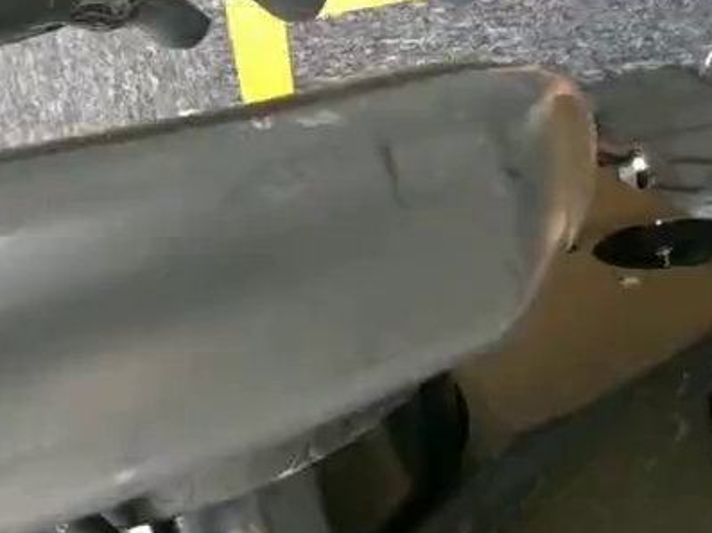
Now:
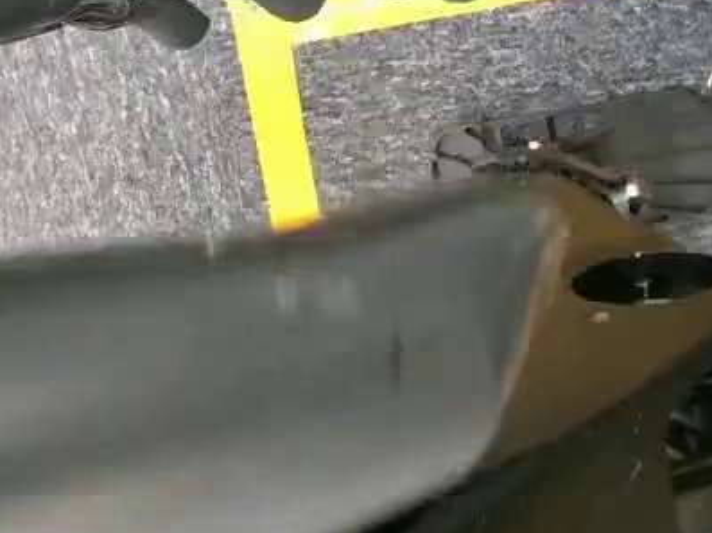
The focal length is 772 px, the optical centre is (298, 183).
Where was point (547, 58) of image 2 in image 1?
[544, 36]
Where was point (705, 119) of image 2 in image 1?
[703, 98]
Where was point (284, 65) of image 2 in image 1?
[276, 43]
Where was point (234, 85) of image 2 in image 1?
[225, 63]
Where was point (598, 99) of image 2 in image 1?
[595, 78]
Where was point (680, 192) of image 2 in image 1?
[678, 172]
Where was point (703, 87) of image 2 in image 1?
[702, 66]
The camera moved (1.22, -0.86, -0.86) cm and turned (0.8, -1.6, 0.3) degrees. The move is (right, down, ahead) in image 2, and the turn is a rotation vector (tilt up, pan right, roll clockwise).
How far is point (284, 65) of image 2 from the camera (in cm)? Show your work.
In image 1: (276, 43)
Lens distortion: small
Corrected for the turn = (276, 43) rotated by (-0.8, 1.6, -0.3) degrees = (297, 54)
Disparity in x = 297 - 284 = 13 px
Pixels from centre = 297 - 298 = -1 px
Depth = (focal length * move right - pixels from centre * move ahead) / disparity = (772 * 1.22 - (-1) * (-0.86)) / 13 = (941.84 - 0.86) / 13 = 940.98 / 13 = 72.4 cm
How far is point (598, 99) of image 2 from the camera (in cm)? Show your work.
In image 1: (595, 78)
Lens distortion: small
Corrected for the turn = (595, 78) rotated by (-0.8, 1.6, -0.3) degrees = (619, 86)
Disparity in x = 619 - 598 = 21 px
Pixels from centre = 619 - 298 = 321 px
Depth = (focal length * move right - pixels from centre * move ahead) / disparity = (772 * 1.22 - 321 * (-0.86)) / 21 = (941.84 - (-276.06)) / 21 = 1217.9 / 21 = 58.0 cm
